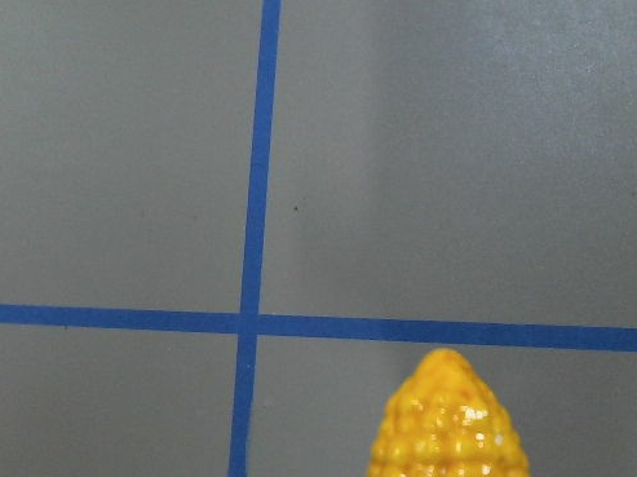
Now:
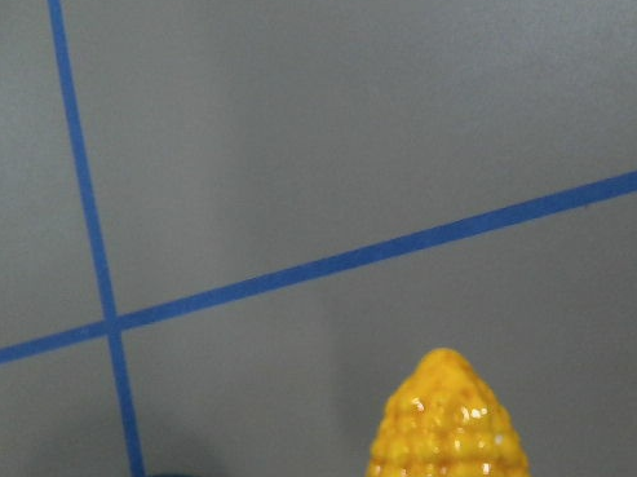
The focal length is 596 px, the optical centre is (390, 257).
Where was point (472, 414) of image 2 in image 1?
moved
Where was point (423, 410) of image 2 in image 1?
moved
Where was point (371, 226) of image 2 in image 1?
out of view
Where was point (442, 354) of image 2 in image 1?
moved
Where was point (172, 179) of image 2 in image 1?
out of view
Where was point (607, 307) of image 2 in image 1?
[53, 425]
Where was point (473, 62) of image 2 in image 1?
[24, 155]
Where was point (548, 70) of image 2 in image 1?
[78, 186]
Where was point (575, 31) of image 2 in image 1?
[110, 157]
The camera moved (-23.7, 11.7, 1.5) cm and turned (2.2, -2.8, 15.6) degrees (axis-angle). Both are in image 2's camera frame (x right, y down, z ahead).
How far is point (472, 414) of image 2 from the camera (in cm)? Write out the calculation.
Match in image 1: it moved, so can't triangulate
Estimated depth ≈ 14.1 cm
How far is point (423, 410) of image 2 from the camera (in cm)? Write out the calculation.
Match in image 1: it moved, so can't triangulate
Estimated depth ≈ 14.3 cm
